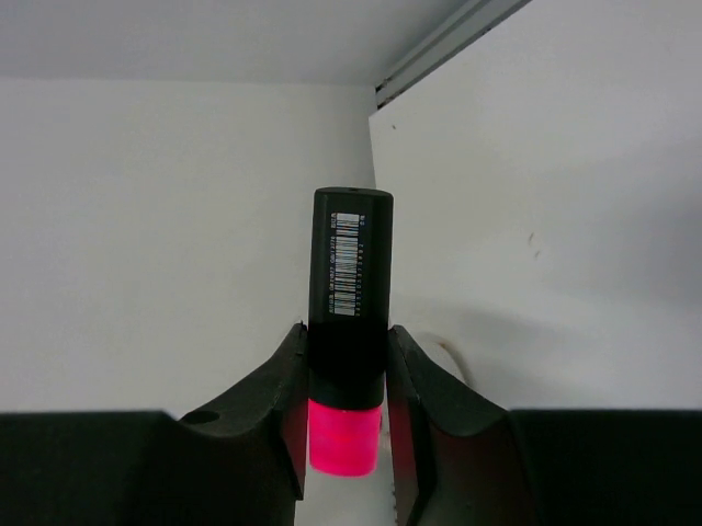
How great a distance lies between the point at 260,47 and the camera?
60.4 centimetres

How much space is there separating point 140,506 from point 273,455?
0.112 ft

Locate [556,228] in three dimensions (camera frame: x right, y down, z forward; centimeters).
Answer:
(18.1, -3.7, 39.5)

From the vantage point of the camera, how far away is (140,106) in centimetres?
67.9

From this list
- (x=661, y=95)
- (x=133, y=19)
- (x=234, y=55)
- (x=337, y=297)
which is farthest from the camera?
(x=234, y=55)

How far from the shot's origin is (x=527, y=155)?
0.416 metres

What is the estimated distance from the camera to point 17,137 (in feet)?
2.034

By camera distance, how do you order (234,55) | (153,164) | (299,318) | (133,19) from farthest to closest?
(299,318), (153,164), (234,55), (133,19)

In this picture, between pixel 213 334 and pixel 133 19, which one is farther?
pixel 213 334

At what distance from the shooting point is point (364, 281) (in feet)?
0.434

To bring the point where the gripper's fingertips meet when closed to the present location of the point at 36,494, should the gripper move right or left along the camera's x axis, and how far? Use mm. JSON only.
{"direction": "left", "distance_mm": 20}

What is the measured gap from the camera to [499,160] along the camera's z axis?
453 mm

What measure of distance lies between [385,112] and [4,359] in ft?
2.217

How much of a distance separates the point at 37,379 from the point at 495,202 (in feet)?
2.274

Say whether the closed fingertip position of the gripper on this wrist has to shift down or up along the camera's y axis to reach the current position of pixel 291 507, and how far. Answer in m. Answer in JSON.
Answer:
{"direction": "down", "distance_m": 0.025}

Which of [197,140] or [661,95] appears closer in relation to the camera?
[661,95]

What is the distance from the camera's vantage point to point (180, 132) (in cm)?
70.1

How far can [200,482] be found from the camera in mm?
44

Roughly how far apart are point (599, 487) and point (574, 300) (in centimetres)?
39.8

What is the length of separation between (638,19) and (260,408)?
0.371 m

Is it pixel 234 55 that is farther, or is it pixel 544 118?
pixel 234 55

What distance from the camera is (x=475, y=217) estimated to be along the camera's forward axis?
1.652 ft

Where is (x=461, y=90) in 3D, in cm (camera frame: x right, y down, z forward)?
(11.8, -20.5, 49.5)

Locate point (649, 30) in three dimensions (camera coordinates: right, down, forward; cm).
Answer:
(20.2, -16.5, 29.6)

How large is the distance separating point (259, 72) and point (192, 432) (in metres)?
0.747

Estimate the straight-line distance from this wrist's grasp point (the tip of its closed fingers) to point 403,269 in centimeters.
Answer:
54.8

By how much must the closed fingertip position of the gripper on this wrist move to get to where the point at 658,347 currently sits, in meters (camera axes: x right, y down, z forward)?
(0.228, 0.038, 0.172)
